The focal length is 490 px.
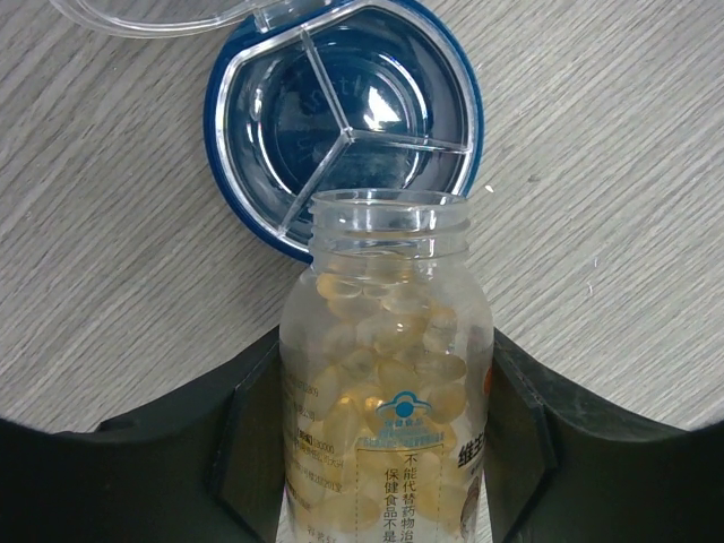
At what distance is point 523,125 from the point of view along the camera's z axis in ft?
0.491

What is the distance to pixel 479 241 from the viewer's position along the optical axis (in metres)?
0.162

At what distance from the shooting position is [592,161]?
156mm

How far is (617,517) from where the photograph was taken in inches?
2.22

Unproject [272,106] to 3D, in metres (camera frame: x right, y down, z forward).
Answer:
(-0.024, -0.044, 0.132)

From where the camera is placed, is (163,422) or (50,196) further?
(50,196)

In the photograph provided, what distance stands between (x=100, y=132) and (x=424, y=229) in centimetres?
10.1

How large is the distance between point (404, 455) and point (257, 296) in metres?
0.083

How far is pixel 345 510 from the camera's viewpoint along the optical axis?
10.2cm

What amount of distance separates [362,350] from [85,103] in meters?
0.106

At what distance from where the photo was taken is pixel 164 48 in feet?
0.441

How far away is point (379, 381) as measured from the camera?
0.095 meters

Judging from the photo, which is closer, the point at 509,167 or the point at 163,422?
the point at 163,422

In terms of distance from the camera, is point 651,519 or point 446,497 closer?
point 651,519

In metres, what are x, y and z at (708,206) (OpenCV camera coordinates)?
(0.124, -0.023, 0.165)

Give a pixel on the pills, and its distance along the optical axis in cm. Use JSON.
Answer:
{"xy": [382, 375], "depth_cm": 9.5}

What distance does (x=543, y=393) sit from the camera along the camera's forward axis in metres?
0.087

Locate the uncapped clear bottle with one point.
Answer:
[388, 260]

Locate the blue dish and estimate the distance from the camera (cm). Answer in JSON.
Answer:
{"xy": [217, 126], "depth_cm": 12.7}

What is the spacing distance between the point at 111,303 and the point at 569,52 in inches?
6.36
